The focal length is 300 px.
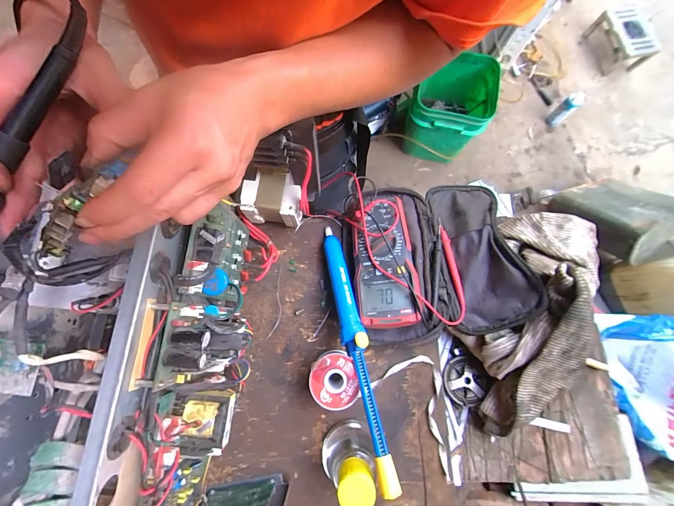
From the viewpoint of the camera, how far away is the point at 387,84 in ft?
0.939

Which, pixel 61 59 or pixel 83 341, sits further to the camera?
pixel 83 341

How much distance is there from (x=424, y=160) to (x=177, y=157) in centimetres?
144.6

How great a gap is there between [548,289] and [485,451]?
23.7 cm

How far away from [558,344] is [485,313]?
83mm

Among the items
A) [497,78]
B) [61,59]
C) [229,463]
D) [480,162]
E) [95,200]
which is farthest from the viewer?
[480,162]

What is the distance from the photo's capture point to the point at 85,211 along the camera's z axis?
17.3 cm

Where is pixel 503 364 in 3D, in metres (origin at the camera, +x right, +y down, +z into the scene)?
(0.206, 0.137, 0.368)

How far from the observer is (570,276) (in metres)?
0.333

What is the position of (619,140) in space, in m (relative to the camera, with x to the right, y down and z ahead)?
(1.841, -0.731, 1.938)

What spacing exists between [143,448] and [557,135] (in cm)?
201.1

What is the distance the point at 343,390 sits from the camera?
359 millimetres

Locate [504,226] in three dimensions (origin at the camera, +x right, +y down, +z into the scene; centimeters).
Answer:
(24.5, -3.8, 43.5)

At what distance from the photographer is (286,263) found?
45.7 centimetres

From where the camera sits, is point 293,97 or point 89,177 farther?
point 293,97

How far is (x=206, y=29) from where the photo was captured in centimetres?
27.4

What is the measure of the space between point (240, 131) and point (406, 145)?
1.355m

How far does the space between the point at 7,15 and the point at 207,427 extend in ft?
7.663

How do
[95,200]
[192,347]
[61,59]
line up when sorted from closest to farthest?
[95,200] < [61,59] < [192,347]

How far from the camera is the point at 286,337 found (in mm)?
436

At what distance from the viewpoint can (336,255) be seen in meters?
0.430

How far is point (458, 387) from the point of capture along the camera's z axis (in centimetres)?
42.0

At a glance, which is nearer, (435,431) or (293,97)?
(293,97)
